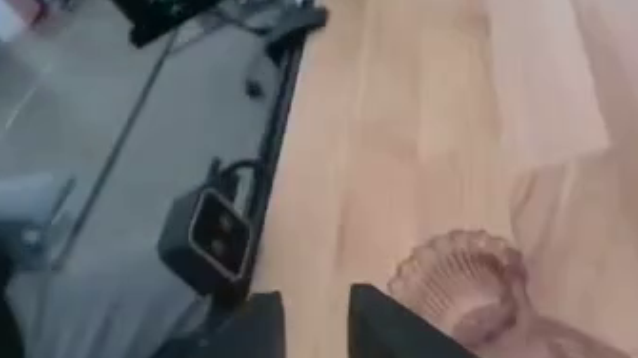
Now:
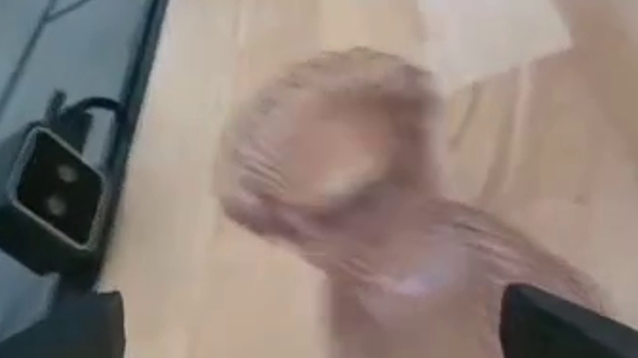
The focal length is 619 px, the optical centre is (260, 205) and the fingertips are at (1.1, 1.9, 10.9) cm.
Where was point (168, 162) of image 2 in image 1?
[297, 213]
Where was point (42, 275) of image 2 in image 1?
[204, 296]
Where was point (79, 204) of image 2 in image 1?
[233, 245]
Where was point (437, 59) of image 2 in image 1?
[508, 149]
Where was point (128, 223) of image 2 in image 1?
[266, 259]
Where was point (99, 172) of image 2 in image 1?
[246, 220]
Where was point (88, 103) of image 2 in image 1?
[237, 165]
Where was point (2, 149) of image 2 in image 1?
[183, 203]
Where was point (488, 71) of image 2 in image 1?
[544, 161]
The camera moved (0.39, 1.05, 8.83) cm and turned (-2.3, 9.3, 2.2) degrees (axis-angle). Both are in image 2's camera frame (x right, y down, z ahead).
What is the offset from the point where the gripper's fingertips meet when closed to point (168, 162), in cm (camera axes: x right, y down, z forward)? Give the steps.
Same point in image 1: (297, 213)
Lens distortion: small
Without the rotation = (297, 213) rotated by (2.3, -9.3, -2.2) degrees = (196, 189)
Disparity in x = 196 - 168 = 28 px
Pixels from centre = 196 - 260 = -64 px
Depth = (focal length * move right - pixels from centre * move ahead) / disparity = (619 * 0.39 - (-64) * 8.83) / 28 = (241.41 - (-565.12)) / 28 = 806.53 / 28 = 28.8 cm
Right of the camera = (x - centre x) * depth / focal length = (168 - 260) * 28.8 / 619 = -4.3 cm
Down from the camera = (y - centre y) * depth / focal length = (162 - 205) * 28.8 / 619 = -2.0 cm
From the fingertips = (right, down, depth) - fingertips = (-4.3, -2.0, 28.8) - (1.1, 1.9, 10.9) = (-5.4, -3.9, 17.9) cm
Between the fingers? no
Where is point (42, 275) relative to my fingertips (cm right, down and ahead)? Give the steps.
Same point in image 1: (204, 296)
Lens distortion: small
Without the rotation = (204, 296) rotated by (2.3, -9.3, -2.2) degrees = (104, 277)
Disparity in x = 104 - 42 = 62 px
Pixels from centre = 104 - 260 = -156 px
Depth = (focal length * move right - pixels from centre * move ahead) / disparity = (619 * 0.39 - (-156) * 8.83) / 62 = (241.41 - (-1377.48)) / 62 = 1618.89 / 62 = 26.1 cm
Right of the camera = (x - centre x) * depth / focal length = (42 - 260) * 26.1 / 619 = -9.2 cm
Down from the camera = (y - centre y) * depth / focal length = (275 - 205) * 26.1 / 619 = 3.0 cm
From the fingertips = (right, down, depth) - fingertips = (-9.2, 3.0, 26.1) - (1.1, 1.9, 10.9) = (-10.3, 1.1, 15.2) cm
Between the fingers? no
